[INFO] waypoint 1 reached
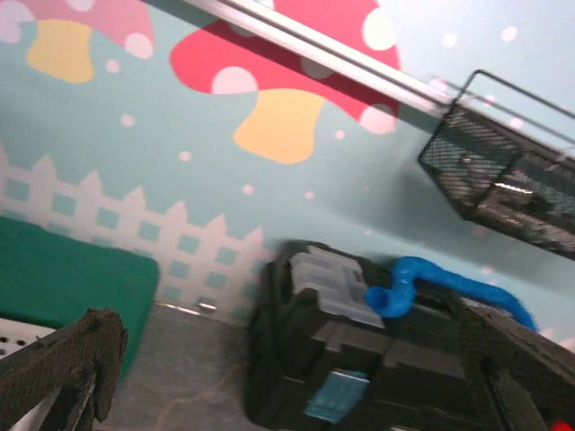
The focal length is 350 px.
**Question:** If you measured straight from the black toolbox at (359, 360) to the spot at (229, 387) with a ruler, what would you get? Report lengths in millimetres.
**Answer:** 189 millimetres

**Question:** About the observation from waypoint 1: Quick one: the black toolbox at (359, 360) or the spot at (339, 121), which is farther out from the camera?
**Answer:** the spot at (339, 121)

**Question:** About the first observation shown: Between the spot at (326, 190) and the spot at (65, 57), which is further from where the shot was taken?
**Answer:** the spot at (326, 190)

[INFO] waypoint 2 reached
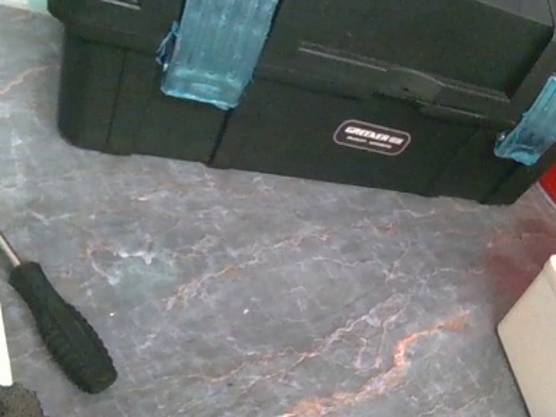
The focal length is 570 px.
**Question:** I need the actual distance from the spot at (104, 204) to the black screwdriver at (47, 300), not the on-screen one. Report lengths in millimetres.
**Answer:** 88 millimetres

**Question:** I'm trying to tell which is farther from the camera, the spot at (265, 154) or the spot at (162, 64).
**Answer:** the spot at (265, 154)

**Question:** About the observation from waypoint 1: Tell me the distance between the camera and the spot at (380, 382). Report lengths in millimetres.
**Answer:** 405 millimetres

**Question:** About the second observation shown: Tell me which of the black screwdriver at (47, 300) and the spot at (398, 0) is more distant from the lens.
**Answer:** the spot at (398, 0)

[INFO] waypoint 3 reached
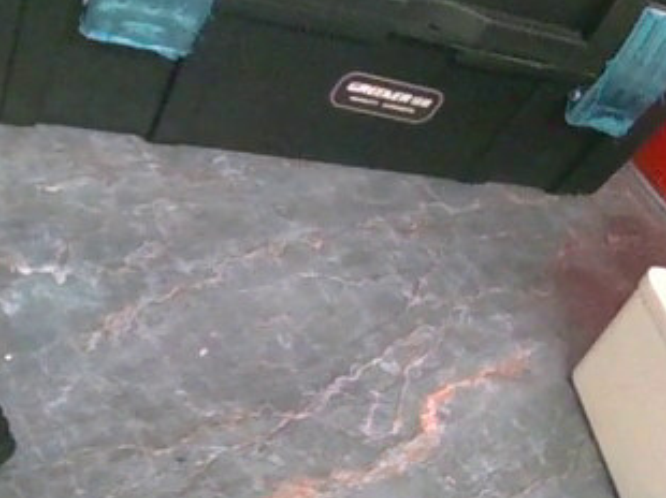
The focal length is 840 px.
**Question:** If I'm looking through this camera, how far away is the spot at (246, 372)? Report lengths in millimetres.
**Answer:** 342 millimetres

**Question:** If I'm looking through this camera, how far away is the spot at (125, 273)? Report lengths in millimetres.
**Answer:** 351 millimetres

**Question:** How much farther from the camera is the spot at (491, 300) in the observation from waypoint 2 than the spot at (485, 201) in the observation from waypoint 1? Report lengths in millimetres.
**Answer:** 61 millimetres

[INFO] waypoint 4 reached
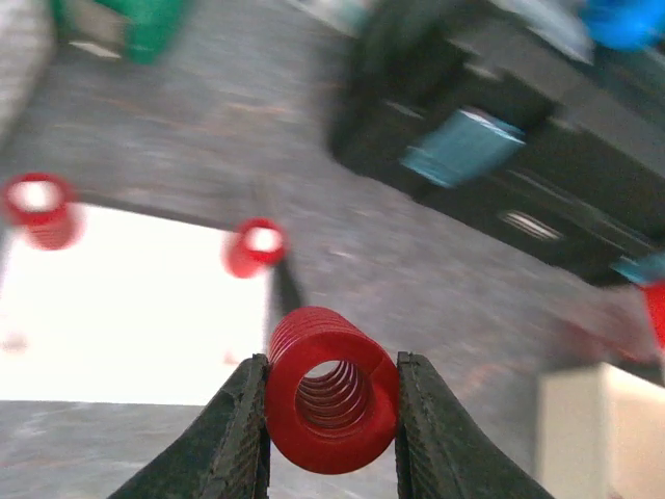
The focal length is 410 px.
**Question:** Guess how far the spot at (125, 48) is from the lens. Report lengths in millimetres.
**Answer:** 304 millimetres

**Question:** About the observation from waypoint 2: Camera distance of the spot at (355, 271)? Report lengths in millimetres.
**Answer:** 392 millimetres

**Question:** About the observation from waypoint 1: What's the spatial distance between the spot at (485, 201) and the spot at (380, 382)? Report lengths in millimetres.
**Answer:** 234 millimetres

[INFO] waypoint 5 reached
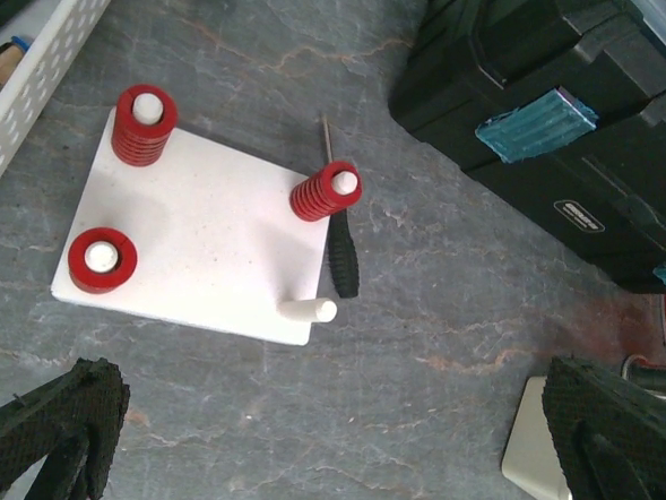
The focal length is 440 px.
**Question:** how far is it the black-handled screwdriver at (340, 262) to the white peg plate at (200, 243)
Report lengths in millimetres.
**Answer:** 105 millimetres

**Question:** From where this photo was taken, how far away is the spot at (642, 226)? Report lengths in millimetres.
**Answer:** 404 millimetres

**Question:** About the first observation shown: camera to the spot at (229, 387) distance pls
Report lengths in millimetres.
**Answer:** 467 millimetres

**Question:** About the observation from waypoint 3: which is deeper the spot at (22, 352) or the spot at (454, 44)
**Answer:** the spot at (454, 44)

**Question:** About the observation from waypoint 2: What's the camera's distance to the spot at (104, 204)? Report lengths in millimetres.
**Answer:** 356 millimetres

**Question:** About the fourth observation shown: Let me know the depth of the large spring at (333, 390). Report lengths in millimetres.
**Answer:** 108 millimetres

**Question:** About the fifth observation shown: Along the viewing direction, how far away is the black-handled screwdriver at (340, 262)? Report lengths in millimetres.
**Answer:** 337 millimetres

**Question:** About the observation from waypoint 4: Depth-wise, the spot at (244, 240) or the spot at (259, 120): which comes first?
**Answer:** the spot at (244, 240)

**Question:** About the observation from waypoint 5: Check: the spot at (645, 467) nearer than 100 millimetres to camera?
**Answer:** yes

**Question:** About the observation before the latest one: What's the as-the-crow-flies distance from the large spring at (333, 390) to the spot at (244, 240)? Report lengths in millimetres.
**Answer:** 167 millimetres

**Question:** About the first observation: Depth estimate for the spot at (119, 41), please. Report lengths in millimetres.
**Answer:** 409 millimetres

